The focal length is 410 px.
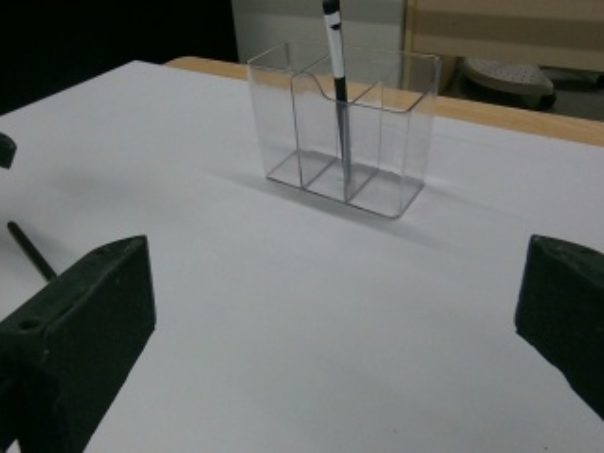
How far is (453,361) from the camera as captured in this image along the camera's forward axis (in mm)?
214

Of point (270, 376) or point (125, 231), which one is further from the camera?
point (125, 231)

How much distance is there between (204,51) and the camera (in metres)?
1.68

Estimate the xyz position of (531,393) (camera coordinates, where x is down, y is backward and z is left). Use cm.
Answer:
(8.0, -19.8, -11.0)

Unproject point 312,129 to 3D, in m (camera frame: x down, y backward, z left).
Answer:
(-0.070, -0.296, -0.007)

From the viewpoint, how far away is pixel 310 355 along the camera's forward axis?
22.4 cm

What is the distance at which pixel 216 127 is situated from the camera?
17.73 inches

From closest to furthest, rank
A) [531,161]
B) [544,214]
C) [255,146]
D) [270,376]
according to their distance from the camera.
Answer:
[270,376], [544,214], [531,161], [255,146]

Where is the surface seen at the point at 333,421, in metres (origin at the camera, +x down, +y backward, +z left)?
(0.093, -0.195, -0.015)

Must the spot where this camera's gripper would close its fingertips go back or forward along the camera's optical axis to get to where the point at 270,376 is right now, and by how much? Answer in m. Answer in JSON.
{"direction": "forward", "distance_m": 0.104}

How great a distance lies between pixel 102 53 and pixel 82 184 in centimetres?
123.4

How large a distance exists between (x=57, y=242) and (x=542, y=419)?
337 millimetres

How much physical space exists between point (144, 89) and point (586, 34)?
1253 millimetres

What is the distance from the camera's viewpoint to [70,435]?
0.06m

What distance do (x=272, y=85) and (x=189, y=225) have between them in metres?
0.12

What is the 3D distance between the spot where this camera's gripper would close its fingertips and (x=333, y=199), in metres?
0.22

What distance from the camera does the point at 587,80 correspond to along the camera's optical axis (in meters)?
1.86

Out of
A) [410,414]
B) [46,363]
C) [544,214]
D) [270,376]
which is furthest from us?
[544,214]

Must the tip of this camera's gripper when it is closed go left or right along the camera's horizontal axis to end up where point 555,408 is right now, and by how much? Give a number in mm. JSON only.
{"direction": "right", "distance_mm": 111}

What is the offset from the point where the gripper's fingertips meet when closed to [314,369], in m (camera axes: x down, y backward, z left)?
(0.069, -0.105, 0.001)

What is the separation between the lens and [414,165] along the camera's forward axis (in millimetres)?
292

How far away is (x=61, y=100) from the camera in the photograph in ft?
1.82

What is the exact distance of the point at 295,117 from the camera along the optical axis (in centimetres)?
29.9

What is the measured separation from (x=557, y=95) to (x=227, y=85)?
1.77 metres

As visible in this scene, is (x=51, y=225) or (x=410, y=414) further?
(x=51, y=225)

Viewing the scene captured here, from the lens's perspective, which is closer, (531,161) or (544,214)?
(544,214)
